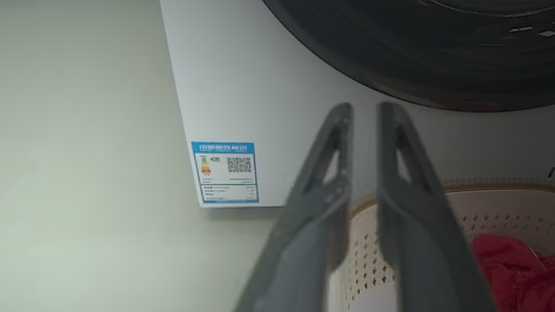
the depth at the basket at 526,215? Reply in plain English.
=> The basket at 526,215 sits 498mm from the camera.
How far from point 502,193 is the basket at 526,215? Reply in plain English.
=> The distance of the basket at 526,215 from point 502,193 is about 36mm.
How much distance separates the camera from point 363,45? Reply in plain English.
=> From the lens, point 363,45 is about 434mm away.
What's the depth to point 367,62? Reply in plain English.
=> The camera is separated from point 367,62 by 442mm.
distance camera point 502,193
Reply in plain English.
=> Point 502,193 has a depth from the camera of 494mm.
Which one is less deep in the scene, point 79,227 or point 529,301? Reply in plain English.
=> When point 79,227 and point 529,301 are compared by distance to the camera, the closer is point 529,301.
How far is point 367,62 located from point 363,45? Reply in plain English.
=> From point 367,62 to point 363,45 it is 16mm.
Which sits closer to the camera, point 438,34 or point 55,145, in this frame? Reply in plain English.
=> Of the two, point 438,34 and point 55,145, the one nearest the camera is point 438,34.
